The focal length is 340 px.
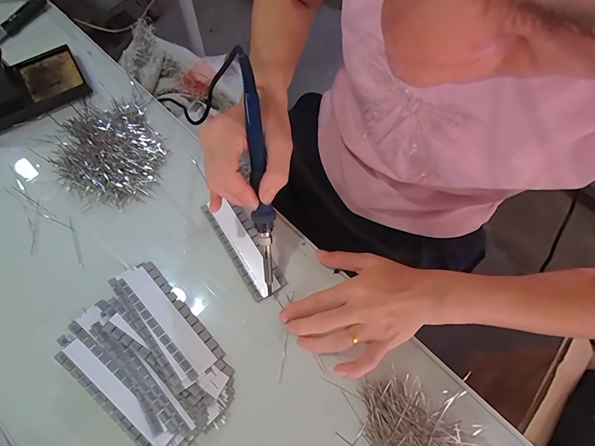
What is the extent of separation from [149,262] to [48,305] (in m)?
0.116

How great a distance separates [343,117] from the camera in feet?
1.438

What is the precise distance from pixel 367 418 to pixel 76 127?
0.459m

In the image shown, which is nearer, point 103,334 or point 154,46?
point 103,334

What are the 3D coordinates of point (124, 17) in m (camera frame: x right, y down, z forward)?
(-0.739, -0.879, 1.445)

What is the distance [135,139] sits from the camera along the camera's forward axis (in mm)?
409

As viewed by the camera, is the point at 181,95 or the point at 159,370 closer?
the point at 159,370

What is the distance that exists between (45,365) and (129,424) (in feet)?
0.403

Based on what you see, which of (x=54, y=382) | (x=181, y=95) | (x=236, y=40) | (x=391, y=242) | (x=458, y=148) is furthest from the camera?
(x=236, y=40)

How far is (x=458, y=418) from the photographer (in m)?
0.326

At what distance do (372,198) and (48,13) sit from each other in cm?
53.0

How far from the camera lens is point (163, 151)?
0.411m

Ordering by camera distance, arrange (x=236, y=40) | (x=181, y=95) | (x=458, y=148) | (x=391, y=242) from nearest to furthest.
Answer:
(x=458, y=148)
(x=391, y=242)
(x=181, y=95)
(x=236, y=40)

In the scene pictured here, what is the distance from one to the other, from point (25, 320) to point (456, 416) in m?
0.439

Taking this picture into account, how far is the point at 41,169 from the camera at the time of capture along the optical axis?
389 millimetres

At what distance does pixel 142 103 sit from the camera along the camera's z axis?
1.413 feet

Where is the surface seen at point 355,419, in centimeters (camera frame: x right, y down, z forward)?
(5.4, 18.4, 32.2)

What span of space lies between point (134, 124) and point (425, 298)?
1.268ft

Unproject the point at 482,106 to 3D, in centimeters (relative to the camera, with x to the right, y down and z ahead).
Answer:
(13.9, -8.8, 26.4)

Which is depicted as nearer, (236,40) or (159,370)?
(159,370)

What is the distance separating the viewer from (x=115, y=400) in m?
0.296

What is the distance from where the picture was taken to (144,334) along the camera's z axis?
0.323 m

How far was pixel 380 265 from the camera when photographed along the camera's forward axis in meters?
0.355
